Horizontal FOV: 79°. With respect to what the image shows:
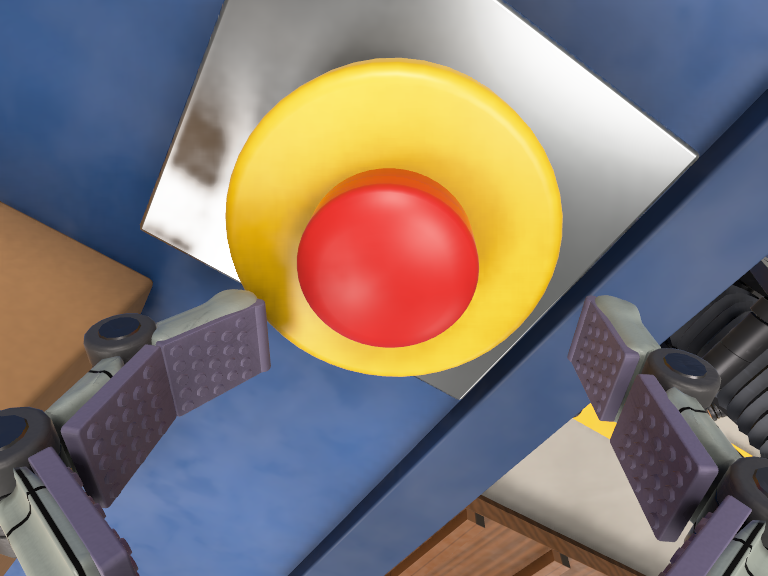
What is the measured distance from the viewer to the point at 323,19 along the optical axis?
0.451 feet

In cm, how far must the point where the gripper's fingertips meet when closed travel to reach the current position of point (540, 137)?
7.3

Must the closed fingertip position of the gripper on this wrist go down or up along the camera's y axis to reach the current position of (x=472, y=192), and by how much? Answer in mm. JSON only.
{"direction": "up", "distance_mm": 31}

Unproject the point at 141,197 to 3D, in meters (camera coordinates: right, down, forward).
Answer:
(-0.107, -0.040, 0.207)

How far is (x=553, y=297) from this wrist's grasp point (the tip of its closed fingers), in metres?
0.07

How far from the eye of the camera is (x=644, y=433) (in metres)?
0.10

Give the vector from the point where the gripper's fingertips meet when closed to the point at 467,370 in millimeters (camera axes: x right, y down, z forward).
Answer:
(30, 27, 59)

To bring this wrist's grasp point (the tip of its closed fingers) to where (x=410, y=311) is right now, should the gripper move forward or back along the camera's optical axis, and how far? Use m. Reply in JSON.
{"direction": "back", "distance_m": 0.029}

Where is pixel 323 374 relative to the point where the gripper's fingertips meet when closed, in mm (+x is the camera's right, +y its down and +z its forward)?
(-38, 38, 111)

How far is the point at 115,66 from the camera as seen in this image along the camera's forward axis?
7.11 inches

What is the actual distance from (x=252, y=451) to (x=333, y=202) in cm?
22.7

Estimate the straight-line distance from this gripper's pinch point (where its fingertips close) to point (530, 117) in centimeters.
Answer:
7.4

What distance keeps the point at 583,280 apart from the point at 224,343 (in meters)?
0.16

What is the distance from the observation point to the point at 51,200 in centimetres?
21.1

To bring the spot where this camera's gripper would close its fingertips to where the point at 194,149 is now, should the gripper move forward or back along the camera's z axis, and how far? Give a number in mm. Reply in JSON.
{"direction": "forward", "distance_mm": 20}

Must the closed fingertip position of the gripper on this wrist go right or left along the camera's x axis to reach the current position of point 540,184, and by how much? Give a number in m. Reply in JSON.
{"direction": "right", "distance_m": 0.032}

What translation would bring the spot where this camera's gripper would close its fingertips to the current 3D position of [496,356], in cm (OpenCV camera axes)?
(4.1, 2.0, 5.4)

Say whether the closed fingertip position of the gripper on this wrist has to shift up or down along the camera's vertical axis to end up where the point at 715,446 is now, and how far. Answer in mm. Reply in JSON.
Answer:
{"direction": "down", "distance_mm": 22}

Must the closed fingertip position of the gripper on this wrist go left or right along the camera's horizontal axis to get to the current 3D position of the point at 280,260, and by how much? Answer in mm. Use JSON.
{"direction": "left", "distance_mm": 34}

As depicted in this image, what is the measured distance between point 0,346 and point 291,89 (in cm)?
13.4
